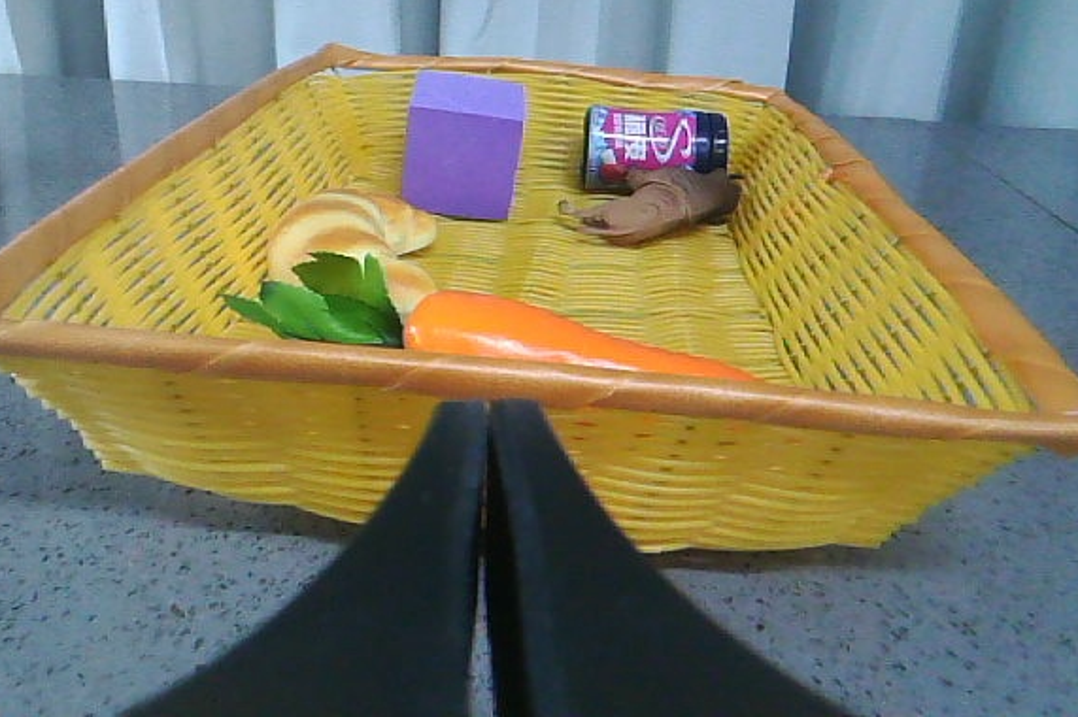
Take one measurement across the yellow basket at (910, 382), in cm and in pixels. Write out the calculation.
Actual span ≈ 28.8 cm
Edge pixels: (6, 247), (1054, 351)
Span in pixels = √((1054 - 6)² + (351 - 247)²) = 1053 px
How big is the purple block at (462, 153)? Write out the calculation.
Actual span ≈ 7.9 cm
Edge pixels: (455, 216), (471, 75)
Span in pixels = √((471 - 455)² + (216 - 75)²) = 142 px
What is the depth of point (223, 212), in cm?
38.1
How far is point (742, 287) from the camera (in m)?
0.427
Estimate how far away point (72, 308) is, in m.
0.278
